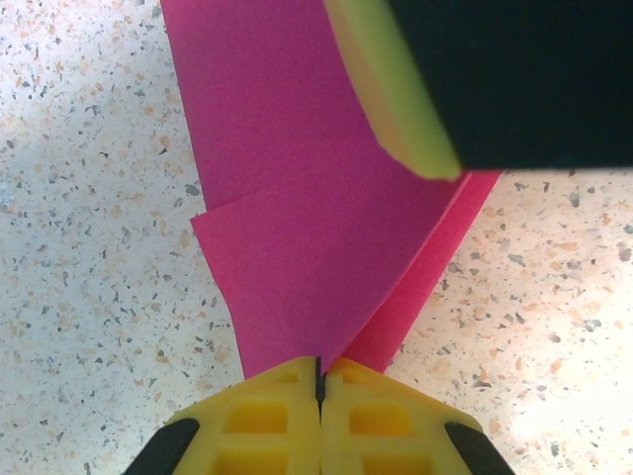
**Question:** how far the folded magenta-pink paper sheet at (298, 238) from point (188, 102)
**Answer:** Best guess: 0.054 m.

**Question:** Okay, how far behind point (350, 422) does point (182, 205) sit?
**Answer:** Roughly 0.053 m.

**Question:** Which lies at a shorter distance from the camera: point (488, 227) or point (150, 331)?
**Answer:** That's point (488, 227).

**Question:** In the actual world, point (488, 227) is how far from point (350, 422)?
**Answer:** Roughly 0.060 m in a straight line.

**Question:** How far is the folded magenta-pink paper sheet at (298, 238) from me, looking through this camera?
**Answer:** The depth is 0.109 m.

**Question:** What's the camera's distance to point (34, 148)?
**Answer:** 0.130 m from the camera.

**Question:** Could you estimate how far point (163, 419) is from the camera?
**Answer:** Its depth is about 0.118 m.

